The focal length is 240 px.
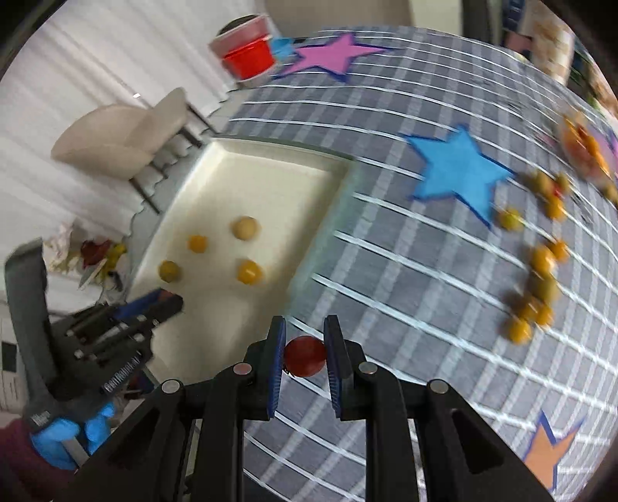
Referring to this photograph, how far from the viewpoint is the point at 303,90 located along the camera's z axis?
0.938 feet

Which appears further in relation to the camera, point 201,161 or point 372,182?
point 201,161

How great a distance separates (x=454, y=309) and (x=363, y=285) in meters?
0.079

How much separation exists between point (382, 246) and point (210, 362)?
19.7 cm

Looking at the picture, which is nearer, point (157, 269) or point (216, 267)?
point (216, 267)

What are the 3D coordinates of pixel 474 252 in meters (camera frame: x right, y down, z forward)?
(0.143, -0.010, 0.162)

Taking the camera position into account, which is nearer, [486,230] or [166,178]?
[486,230]

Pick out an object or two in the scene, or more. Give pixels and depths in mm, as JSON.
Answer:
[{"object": "checked table", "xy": [425, 270], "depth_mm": 174}]

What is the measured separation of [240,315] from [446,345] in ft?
0.595

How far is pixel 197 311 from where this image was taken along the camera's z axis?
9.14 inches

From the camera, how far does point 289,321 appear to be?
0.201 meters

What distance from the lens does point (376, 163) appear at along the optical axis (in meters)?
0.214

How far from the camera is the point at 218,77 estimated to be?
1.183 meters

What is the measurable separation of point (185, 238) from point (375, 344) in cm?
24.5

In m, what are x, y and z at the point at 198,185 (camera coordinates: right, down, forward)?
(-0.140, -0.105, 0.284)

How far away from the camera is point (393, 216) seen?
0.195m

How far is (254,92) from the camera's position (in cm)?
32.6

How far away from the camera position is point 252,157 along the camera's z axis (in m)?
0.271
